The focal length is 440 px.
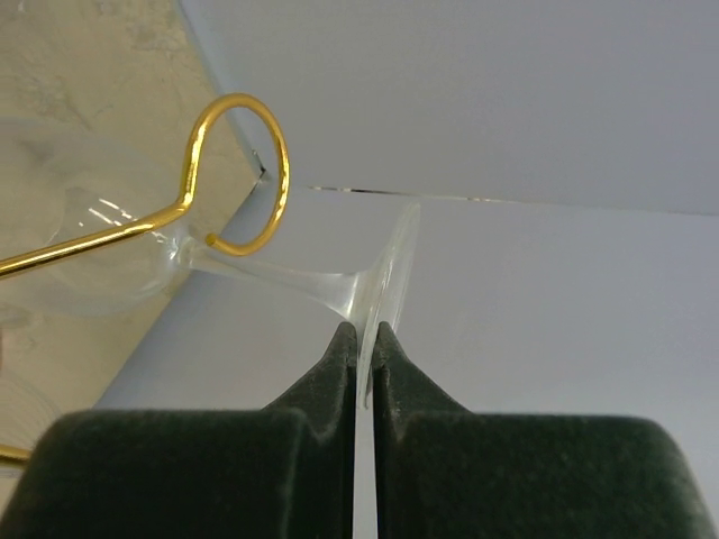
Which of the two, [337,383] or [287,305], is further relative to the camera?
[287,305]

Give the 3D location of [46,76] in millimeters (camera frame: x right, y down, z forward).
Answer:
(-261, -162, 354)

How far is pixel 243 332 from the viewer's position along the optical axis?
500mm

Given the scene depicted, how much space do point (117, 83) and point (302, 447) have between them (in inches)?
18.86

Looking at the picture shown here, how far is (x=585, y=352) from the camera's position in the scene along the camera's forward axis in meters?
0.405

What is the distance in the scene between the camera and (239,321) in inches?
20.14

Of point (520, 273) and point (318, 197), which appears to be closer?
point (520, 273)

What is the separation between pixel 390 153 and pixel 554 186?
0.200 m

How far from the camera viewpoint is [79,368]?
1.363ft

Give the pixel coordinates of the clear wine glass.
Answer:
[309, 282]

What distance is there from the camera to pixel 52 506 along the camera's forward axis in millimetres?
30

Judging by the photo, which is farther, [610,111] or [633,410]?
[610,111]

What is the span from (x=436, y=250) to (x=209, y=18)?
1.198 feet

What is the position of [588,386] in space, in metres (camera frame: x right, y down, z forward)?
(0.195, 0.098, 0.386)

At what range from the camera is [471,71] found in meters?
0.439

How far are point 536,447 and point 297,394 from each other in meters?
0.059

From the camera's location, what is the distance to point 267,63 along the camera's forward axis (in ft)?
1.664

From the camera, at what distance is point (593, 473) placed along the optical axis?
0.031 m
